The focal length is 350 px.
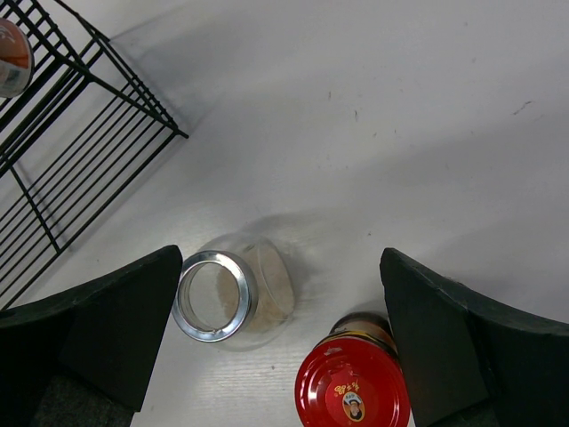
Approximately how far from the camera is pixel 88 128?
43.8cm

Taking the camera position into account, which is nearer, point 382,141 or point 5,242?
point 382,141

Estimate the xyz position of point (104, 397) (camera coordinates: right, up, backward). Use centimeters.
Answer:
(-5.0, -5.0, -9.3)

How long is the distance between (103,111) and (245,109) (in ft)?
0.624

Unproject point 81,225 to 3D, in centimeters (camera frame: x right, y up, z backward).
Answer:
(-25.7, -1.6, -42.3)

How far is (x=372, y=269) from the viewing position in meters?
0.330

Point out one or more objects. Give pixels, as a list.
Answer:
- clear pale glass jar [233, 298]

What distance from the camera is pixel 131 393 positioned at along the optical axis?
0.107 metres

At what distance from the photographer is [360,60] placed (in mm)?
359

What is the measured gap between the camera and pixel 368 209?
13.30 inches

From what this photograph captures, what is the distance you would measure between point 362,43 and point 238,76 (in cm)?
13.9

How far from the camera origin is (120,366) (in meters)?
0.101

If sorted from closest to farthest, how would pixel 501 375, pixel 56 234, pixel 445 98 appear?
pixel 501 375 < pixel 445 98 < pixel 56 234

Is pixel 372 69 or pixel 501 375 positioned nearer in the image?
pixel 501 375

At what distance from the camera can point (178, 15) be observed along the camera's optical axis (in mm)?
427

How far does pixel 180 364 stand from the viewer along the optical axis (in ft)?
1.206

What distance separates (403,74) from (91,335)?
348 millimetres

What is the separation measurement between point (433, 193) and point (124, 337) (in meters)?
0.291
